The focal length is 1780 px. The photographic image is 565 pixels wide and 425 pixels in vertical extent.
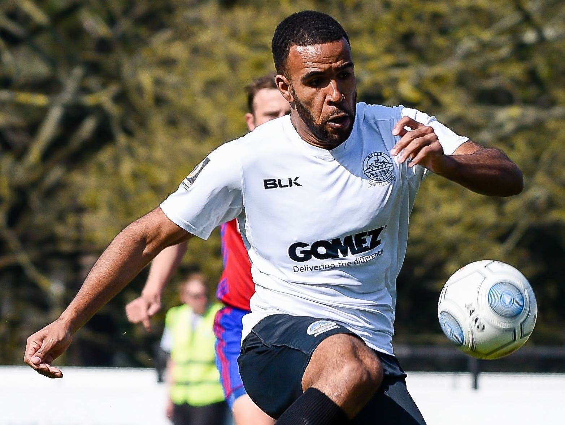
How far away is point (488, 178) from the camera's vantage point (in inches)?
247

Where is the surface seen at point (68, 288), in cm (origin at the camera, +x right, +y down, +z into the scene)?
(-386, 137, 3206)

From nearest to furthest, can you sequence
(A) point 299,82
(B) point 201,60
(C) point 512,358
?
(A) point 299,82 → (C) point 512,358 → (B) point 201,60

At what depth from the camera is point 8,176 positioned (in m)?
30.5

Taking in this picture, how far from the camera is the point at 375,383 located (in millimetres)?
5883

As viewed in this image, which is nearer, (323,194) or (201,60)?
(323,194)

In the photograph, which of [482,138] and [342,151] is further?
[482,138]

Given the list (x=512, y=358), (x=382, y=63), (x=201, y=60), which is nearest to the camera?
(x=512, y=358)

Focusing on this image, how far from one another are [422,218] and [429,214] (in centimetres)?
22

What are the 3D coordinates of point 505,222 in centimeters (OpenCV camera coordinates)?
(336, 15, 2670)

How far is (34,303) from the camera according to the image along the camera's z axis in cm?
3394

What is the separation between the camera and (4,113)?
31844 mm

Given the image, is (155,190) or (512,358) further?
(155,190)

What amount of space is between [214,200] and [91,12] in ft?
80.3

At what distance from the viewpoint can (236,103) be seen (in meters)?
26.2

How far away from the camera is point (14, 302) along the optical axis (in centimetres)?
3287

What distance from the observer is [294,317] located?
657 centimetres

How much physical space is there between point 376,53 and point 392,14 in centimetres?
64

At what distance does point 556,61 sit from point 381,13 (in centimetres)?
253

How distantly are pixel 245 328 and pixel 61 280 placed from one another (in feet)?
84.1

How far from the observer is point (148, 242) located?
268 inches

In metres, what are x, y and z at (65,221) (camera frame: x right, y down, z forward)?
(-4.00, 0.16, 32.69)

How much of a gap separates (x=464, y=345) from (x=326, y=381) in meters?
1.45
